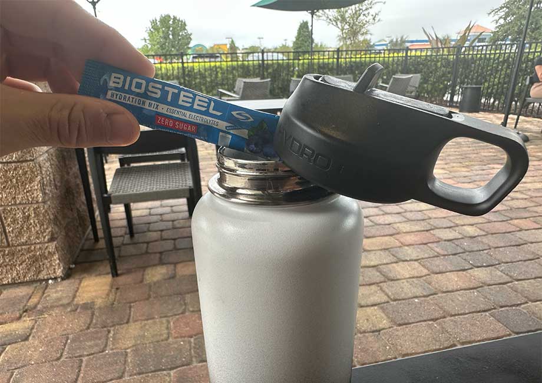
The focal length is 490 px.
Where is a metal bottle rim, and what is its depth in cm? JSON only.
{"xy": [260, 181], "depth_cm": 25.8}
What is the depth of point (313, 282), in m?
0.26
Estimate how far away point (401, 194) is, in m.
0.22
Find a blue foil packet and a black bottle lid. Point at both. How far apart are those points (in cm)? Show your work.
Blue foil packet: at (181, 109), depth ≈ 25.8 cm
Black bottle lid: at (387, 145), depth ≈ 21.4 cm
Offset across the image ≈ 10.2 cm
Depth offset = 25.8 − 21.4 = 4.4 cm
Straight-line distance = √(offset across the image² + depth offset²) = √(10.2² + 4.4²) = 11.1 cm
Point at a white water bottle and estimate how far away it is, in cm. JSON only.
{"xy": [275, 275], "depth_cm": 25.8}
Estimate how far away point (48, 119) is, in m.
0.25
